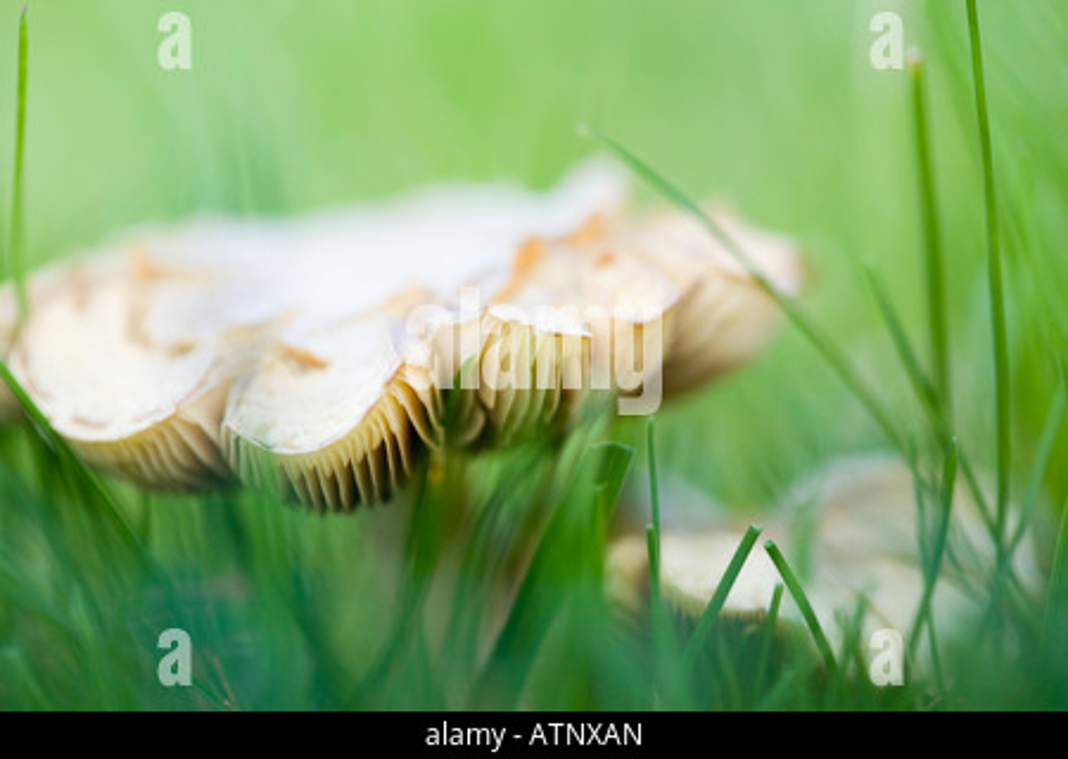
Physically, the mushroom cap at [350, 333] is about 6.3 centimeters in length.
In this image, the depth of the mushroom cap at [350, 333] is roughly 12.7 centimeters.
